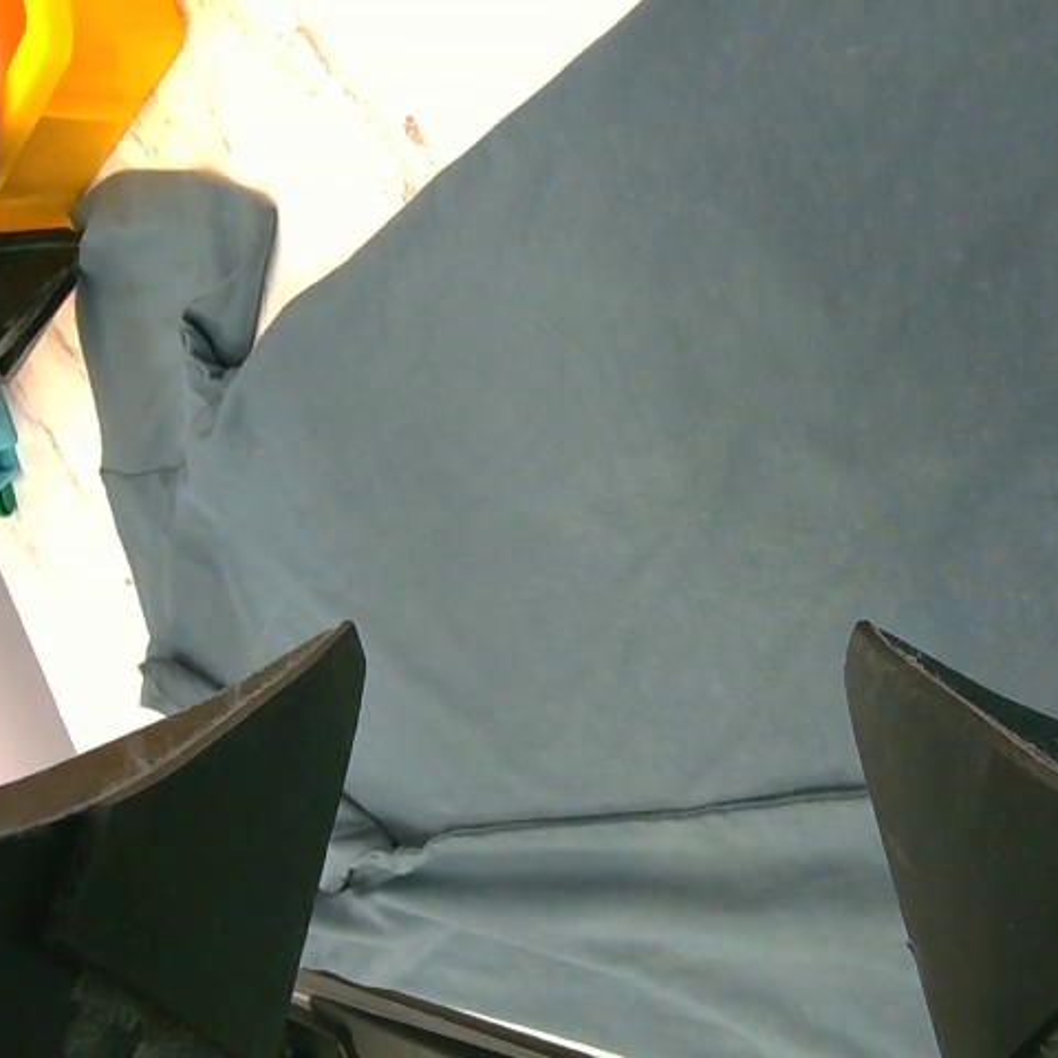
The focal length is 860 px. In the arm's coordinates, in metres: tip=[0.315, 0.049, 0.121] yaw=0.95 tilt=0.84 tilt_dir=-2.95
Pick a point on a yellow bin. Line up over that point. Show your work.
Yellow bin: pixel (84, 60)
Going straight down, the gripper lands at: (861, 506)
Offset right in the picture ~ -0.309 m
Offset up in the picture ~ 0.134 m
Picture right, in the arm's axes = (cos(yaw), sin(yaw)) = (cos(0.95), sin(0.95)) = (0.582, 0.813)
Picture up, in the arm's axes = (-sin(yaw), cos(yaw)) = (-0.813, 0.582)
Move = offset right * picture right + offset up * picture up = -0.309 * (0.582, 0.813) + 0.134 * (-0.813, 0.582) = (-0.289, -0.173) m
Goal = tip + move = (0.315, 0.049) + (-0.289, -0.173) = (0.026, -0.124) m
Length of the move = sqrt((-0.289)**2 + (-0.173)**2) = 0.337 m
Lined up before the move (within 0.02 m)? 0.337 >= 0.02, so no
